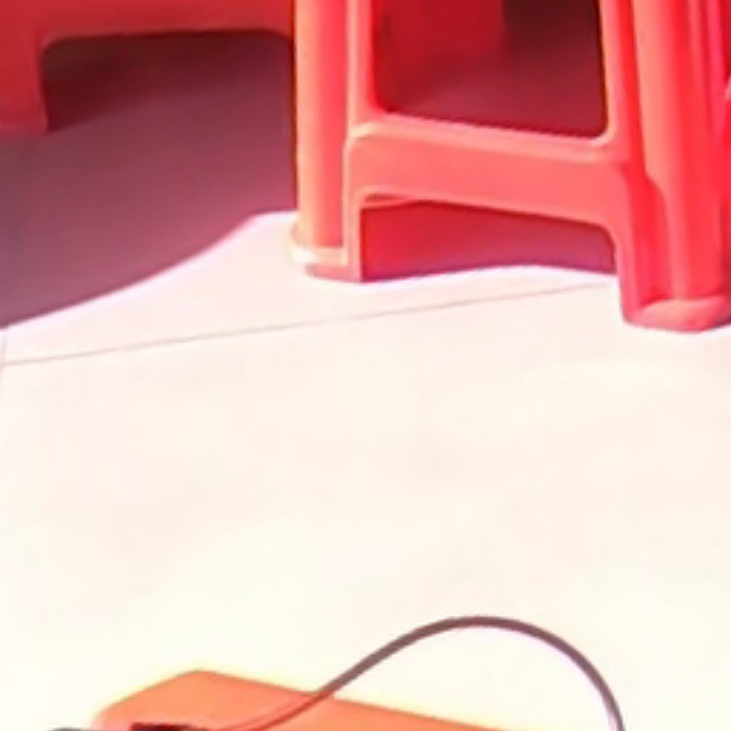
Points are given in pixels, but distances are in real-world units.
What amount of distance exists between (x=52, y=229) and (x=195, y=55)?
0.25 metres

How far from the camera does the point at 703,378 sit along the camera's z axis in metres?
1.31

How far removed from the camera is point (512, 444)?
51.56 inches

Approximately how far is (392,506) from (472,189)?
0.905 ft

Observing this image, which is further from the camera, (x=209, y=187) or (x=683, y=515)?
(x=209, y=187)

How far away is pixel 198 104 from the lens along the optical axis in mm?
1709

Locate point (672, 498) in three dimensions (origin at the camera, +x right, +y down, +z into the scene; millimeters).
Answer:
(230, 100, 1245)

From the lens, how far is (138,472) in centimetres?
134.0

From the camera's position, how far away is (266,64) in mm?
1731

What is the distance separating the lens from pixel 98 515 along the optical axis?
4.292 ft

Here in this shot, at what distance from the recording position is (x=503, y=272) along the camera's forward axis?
145.3 centimetres

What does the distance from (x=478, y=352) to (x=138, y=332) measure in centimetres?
28.8

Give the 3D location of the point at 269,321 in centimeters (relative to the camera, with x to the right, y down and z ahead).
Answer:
(-8.1, -3.8, 144.1)

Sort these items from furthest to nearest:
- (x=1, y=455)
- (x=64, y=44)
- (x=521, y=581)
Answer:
(x=64, y=44), (x=1, y=455), (x=521, y=581)

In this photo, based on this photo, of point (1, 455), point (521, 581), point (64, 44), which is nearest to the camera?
point (521, 581)

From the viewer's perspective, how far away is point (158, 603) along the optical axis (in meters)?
1.24

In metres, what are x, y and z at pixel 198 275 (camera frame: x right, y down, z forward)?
(-0.148, -0.080, 1.501)

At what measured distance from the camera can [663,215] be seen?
1347 mm

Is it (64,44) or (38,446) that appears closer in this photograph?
(38,446)

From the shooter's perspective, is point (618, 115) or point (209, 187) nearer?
point (618, 115)

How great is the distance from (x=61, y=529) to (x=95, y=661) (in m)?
0.12

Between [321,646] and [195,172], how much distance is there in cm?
64.0

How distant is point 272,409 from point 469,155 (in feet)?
0.85
